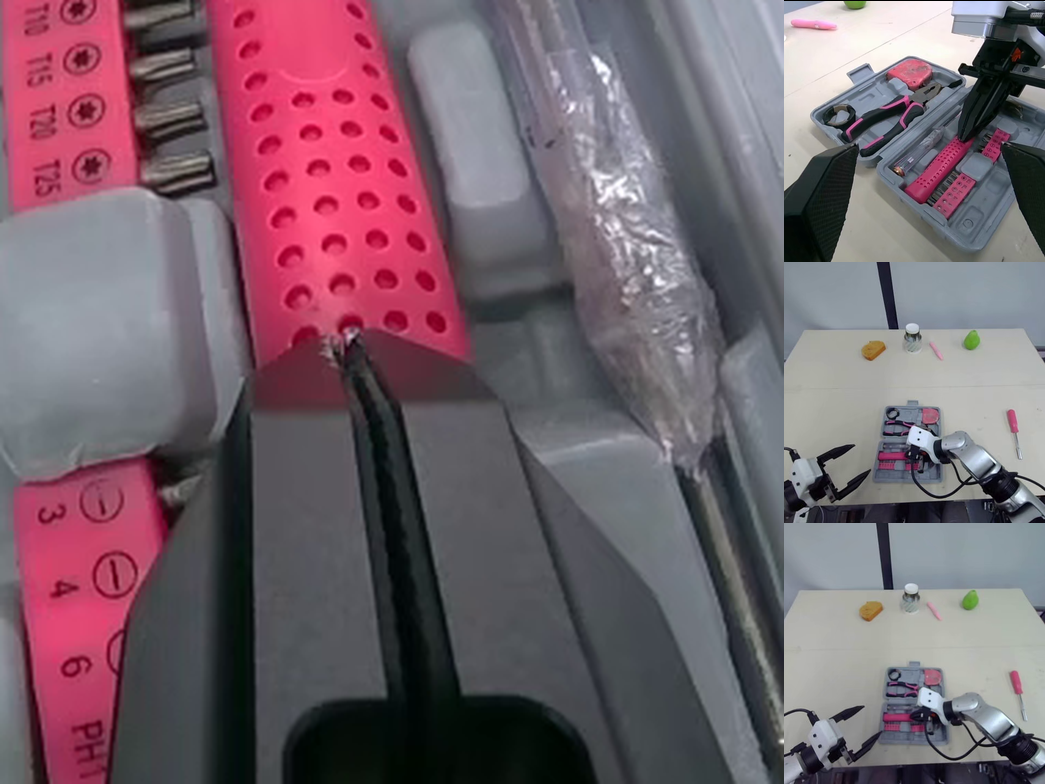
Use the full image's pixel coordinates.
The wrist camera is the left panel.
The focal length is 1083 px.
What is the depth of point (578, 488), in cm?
10.5
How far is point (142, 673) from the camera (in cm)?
6.3
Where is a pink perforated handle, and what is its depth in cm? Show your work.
Pixel: (303, 75)
Edge pixels: (222, 107), (393, 77)
Span in the image = sqrt((393 - 222)**2 + (107 - 77)**2) = 174 px
Actual span ~ 2.0 cm
Distance = focal length * actual span / span in the image = 1083 * 2.0 / 174 = 12.4 cm
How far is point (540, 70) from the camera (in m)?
0.126
